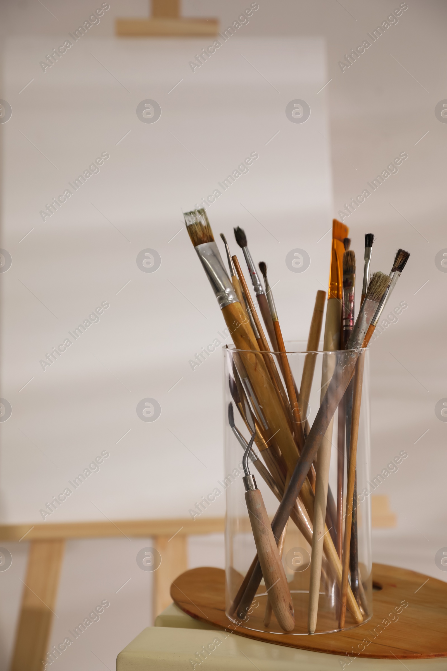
the clear glass jar size along longest axis ... 20.2 cm
the wooden brush handle at (350, 483) length estimate ... 18.9 cm
width of the wide flat brush at (328, 437) in scene ... 1.7 cm
